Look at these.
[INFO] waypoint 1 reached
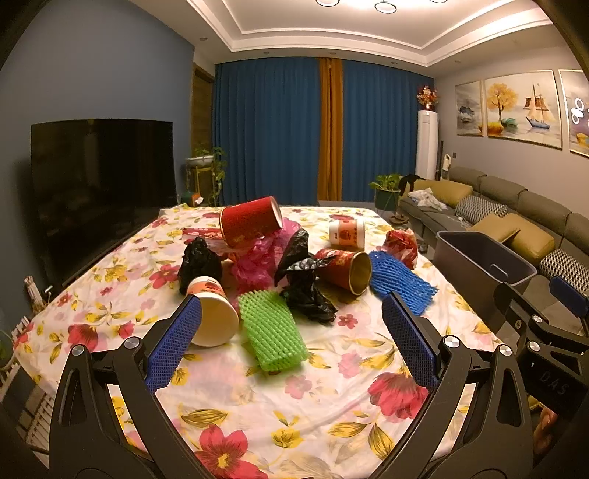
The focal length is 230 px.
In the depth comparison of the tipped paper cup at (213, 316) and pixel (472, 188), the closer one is the tipped paper cup at (213, 316).
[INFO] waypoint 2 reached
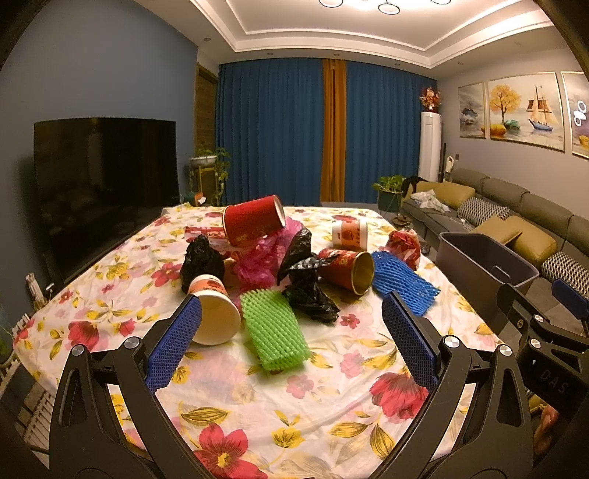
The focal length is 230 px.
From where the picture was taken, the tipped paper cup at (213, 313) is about 0.24 meters away.
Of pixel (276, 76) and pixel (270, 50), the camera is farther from pixel (276, 76).
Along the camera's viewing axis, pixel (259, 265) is 0.34 meters out.
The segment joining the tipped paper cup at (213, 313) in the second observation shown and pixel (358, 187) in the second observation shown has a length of 3.40 meters.
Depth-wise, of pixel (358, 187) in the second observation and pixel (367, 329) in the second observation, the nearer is pixel (367, 329) in the second observation.
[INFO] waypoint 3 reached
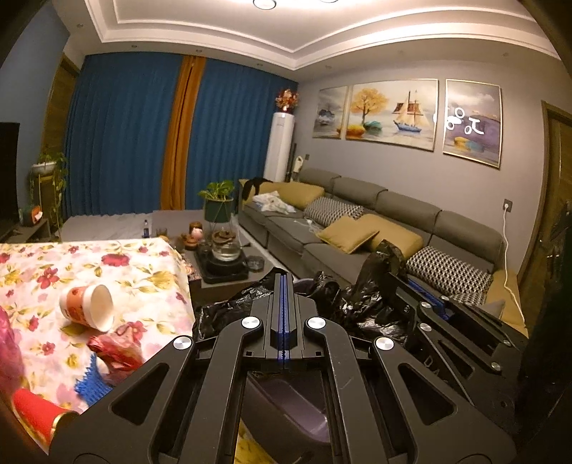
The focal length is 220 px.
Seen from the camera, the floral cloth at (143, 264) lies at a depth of 0.40 meters.
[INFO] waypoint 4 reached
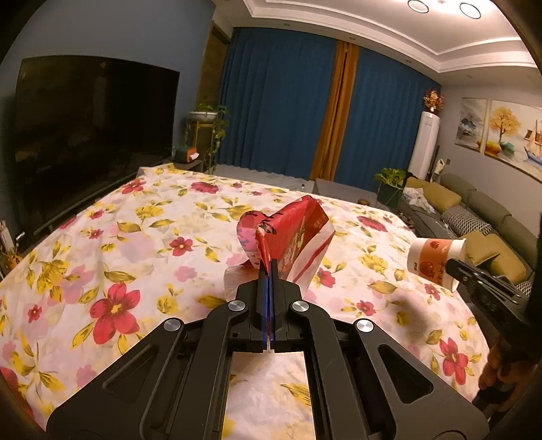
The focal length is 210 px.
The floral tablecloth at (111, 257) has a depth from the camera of 0.22 meters.
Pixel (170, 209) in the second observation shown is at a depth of 0.79 meters.
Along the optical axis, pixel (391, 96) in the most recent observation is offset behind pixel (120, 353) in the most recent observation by 2.29 meters.
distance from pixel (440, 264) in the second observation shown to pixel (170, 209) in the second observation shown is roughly 0.91 meters
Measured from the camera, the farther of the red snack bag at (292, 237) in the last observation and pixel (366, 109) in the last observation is pixel (366, 109) in the last observation.
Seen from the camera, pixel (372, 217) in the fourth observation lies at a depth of 0.50 meters.
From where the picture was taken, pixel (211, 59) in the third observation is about 2.38 meters away.
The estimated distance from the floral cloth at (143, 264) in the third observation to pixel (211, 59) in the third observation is 3.35 meters.
